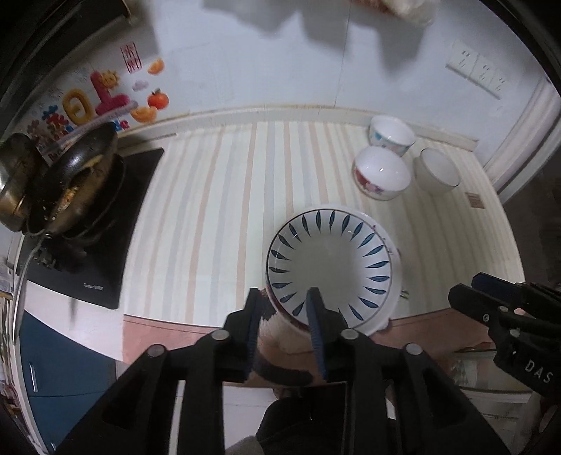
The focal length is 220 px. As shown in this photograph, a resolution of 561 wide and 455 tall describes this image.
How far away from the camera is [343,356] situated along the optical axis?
7.0cm

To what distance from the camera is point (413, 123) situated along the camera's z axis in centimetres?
44.3

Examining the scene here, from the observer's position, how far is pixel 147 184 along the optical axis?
0.41 metres

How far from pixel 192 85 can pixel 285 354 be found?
0.58 m

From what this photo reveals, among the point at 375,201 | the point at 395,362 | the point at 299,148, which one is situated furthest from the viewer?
the point at 299,148

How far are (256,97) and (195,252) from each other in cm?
37.8

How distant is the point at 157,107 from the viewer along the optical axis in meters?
0.42

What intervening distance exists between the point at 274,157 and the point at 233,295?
0.29 m

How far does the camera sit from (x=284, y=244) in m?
0.30

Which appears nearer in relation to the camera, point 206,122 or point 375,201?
point 375,201

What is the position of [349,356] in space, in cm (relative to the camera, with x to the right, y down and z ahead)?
(2.5, 4.4, 6.8)

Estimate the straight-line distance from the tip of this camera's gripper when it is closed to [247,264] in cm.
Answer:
20.9

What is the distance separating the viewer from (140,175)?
42.5cm

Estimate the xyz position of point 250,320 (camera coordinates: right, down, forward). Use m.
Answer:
(-0.014, 0.036, 0.089)

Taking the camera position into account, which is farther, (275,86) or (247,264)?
(275,86)

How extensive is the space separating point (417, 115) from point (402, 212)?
0.31 metres

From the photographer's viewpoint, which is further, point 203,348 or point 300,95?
point 300,95

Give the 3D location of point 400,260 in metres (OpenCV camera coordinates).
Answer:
(0.208, 0.039, 0.334)

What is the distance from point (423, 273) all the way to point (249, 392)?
3.140 ft

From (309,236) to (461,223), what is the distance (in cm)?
37.4

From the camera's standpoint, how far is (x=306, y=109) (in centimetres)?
44.8

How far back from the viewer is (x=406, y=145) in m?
0.37

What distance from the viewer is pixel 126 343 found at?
0.27 m

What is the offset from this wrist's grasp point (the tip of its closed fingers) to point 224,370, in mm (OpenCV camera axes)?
(-20, 13, -66)

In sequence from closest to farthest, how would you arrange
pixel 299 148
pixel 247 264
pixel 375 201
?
pixel 247 264 → pixel 375 201 → pixel 299 148

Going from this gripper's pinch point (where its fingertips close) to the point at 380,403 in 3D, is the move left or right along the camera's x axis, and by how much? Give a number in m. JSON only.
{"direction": "right", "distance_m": 0.028}

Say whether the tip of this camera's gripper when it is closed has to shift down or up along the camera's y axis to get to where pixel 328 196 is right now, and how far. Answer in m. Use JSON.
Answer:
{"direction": "up", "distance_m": 0.112}
